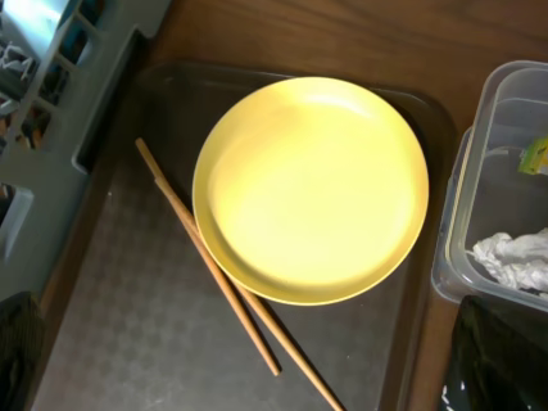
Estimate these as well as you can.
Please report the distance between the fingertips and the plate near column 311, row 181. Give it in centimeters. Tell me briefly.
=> Around 26.3 centimetres, I'd say.
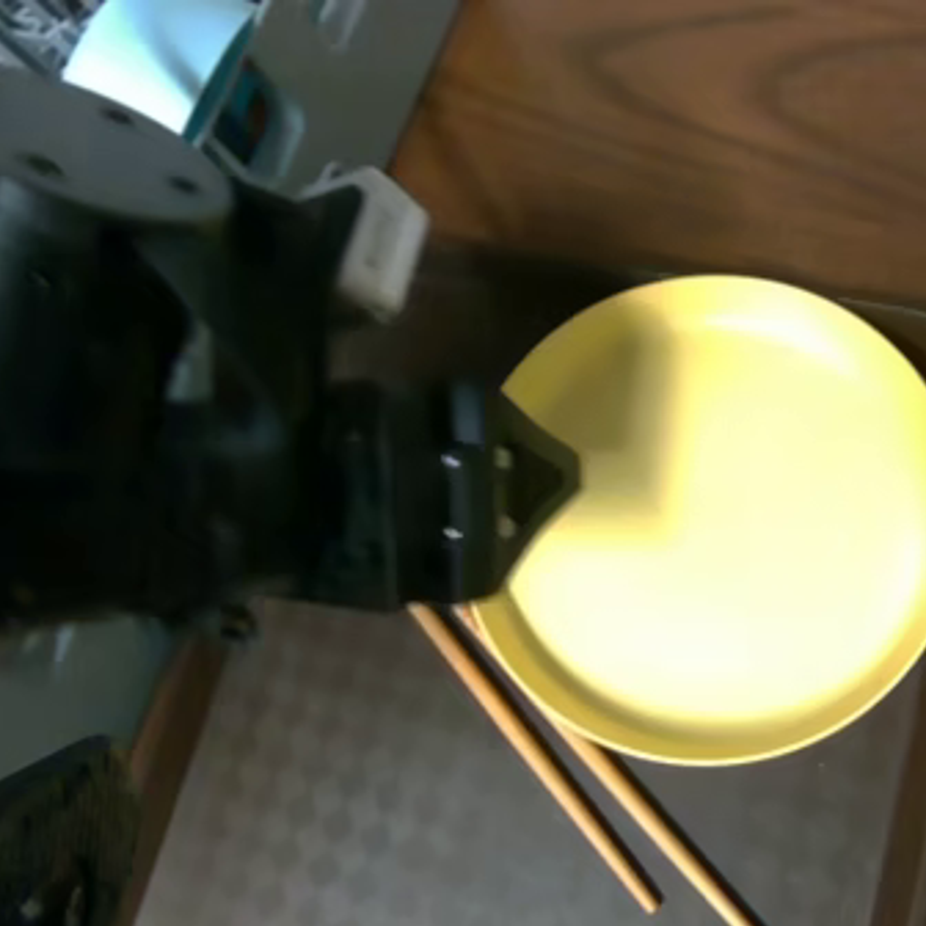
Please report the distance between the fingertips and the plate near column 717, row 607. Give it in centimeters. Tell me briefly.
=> Around 24.9 centimetres, I'd say.
